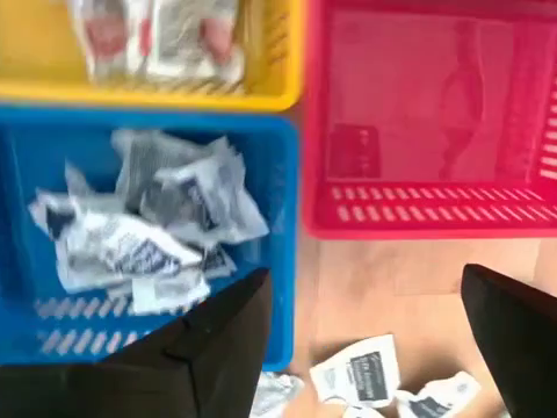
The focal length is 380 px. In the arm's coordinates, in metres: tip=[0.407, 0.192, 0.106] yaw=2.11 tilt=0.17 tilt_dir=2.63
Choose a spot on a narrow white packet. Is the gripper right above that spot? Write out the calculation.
Narrow white packet: pixel (447, 395)
Where the gripper would land: (339, 230)
Gap right in the picture ≈ 0.089 m
Gap up in the picture ≈ -0.149 m
Picture right, in the arm's axes = (cos(yaw), sin(yaw)) = (cos(2.11), sin(2.11)) = (-0.513, 0.858)
Picture up, in the arm's axes = (-sin(yaw), cos(yaw)) = (-0.858, -0.513)
Move = gap right · picture right + gap up · picture up = 0.089 · (-0.513, 0.858) + (-0.149) · (-0.858, -0.513) = (0.082, 0.153) m
Goal = tip + move = (0.407, 0.192) + (0.082, 0.153) = (0.489, 0.345) m
Distance to move = √(0.082² + 0.153²) = 0.174 m
Lined up (within 0.02 m)? 0.174 ≥ 0.02, so no
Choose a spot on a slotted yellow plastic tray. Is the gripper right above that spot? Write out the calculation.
Slotted yellow plastic tray: pixel (19, 53)
Where the gripper would land: (339, 230)
Gap right in the picture ≈ -0.134 m
Gap up in the picture ≈ 0.072 m
Picture right, in the arm's axes = (cos(yaw), sin(yaw)) = (cos(2.11), sin(2.11)) = (-0.513, 0.858)
Picture up, in the arm's axes = (-sin(yaw), cos(yaw)) = (-0.858, -0.513)
Move = gap right · picture right + gap up · picture up = -0.134 · (-0.513, 0.858) + 0.072 · (-0.858, -0.513) = (0.007, -0.152) m
Goal = tip + move = (0.407, 0.192) + (0.007, -0.152) = (0.414, 0.040) m
Distance to move = √(0.007² + (-0.152)²) = 0.152 m
Lined up (within 0.02 m)? 0.152 ≥ 0.02, so no
